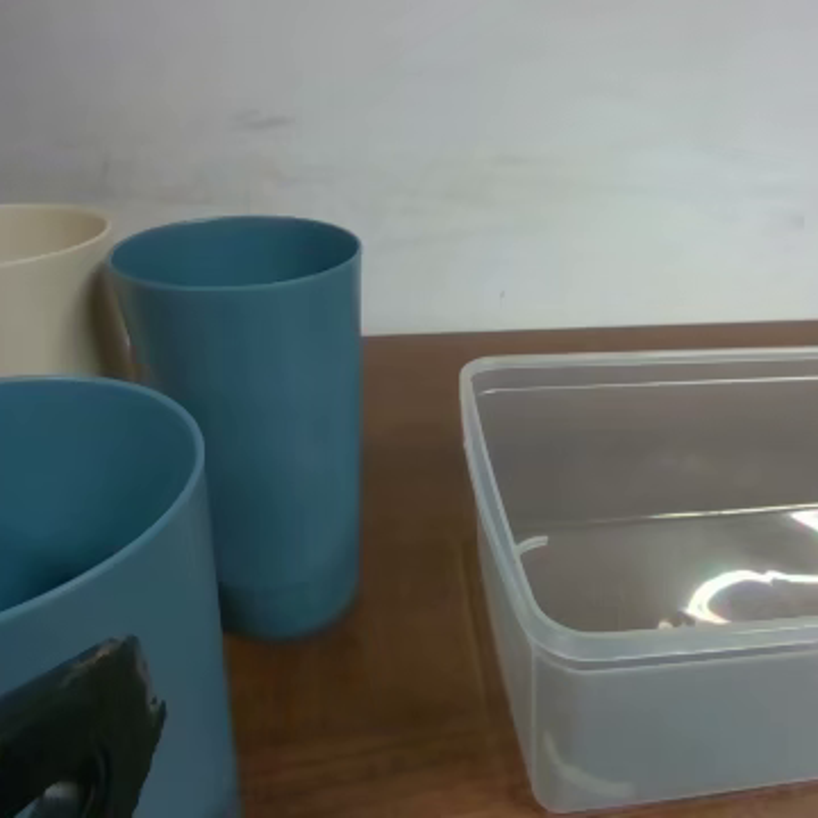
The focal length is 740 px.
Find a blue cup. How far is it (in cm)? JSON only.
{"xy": [269, 328], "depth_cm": 24.5}
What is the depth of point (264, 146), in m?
0.54
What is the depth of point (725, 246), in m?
0.66
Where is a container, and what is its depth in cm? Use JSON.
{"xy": [753, 503], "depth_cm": 42.8}
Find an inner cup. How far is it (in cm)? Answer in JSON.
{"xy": [237, 251], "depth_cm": 30.9}
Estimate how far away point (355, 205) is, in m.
0.57
